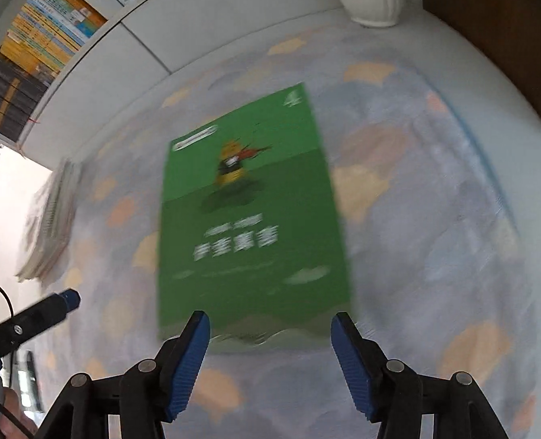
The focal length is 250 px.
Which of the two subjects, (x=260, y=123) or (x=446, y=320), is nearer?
(x=446, y=320)

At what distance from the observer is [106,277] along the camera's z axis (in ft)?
0.796

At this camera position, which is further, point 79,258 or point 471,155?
point 79,258

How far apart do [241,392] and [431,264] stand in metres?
0.155

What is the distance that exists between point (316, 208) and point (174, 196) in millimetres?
144

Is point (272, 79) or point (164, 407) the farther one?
point (272, 79)

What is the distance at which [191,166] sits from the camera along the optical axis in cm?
24.2

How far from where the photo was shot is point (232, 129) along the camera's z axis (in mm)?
241

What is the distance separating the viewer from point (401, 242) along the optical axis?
0.142m

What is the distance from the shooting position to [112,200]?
29.2 centimetres

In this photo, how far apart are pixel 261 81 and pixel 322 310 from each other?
25.4cm

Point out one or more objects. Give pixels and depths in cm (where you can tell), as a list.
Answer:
- green book (249, 218): 19.1 cm
- bookshelf (36, 49)

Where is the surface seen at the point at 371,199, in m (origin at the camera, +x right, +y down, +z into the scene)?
(0.069, -0.015, 0.161)

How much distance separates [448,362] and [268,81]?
0.310 meters

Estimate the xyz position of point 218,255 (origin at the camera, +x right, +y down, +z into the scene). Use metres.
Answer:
(-0.040, 0.028, 0.189)

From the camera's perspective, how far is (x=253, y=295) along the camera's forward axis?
0.545 feet

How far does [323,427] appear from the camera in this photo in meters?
0.113

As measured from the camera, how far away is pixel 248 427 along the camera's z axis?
129mm
